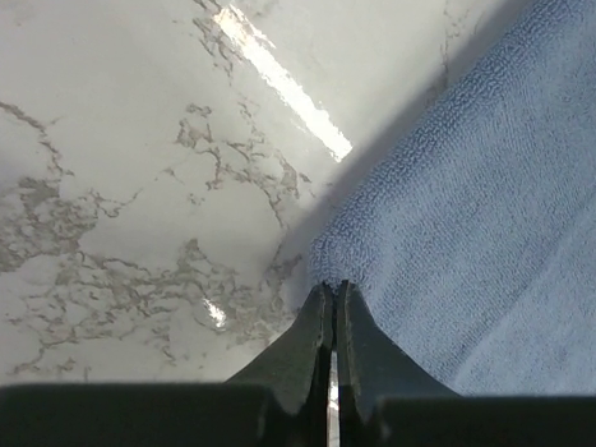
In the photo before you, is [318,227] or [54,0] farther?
[318,227]

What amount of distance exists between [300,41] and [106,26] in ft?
0.16

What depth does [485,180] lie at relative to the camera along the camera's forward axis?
6.93 inches

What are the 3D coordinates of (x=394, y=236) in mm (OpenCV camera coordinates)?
(32, 4, 165)

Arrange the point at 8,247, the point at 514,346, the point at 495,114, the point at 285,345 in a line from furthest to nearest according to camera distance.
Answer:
the point at 514,346 → the point at 495,114 → the point at 8,247 → the point at 285,345

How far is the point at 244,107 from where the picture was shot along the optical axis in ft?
0.46

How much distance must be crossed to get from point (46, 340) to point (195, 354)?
0.136 ft

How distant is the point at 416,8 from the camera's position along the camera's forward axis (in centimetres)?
15.2

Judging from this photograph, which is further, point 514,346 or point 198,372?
point 514,346

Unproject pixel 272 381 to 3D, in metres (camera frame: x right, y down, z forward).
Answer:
(-0.004, 0.025, 0.078)

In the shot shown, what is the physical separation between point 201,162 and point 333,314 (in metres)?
0.06

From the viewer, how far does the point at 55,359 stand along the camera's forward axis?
139 mm

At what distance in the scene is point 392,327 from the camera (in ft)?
0.58

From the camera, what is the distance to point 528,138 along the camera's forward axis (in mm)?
180

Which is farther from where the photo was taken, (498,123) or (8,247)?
(498,123)

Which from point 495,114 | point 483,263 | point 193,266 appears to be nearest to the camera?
point 193,266

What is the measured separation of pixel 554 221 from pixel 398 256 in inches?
3.20

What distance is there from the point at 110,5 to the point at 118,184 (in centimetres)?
4.2

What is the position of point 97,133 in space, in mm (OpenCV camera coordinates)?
(-49, -22, 126)

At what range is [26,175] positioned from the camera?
12.3 cm

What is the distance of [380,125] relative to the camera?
160 millimetres

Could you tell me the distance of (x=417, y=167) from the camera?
0.530 feet

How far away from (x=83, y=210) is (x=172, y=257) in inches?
1.05
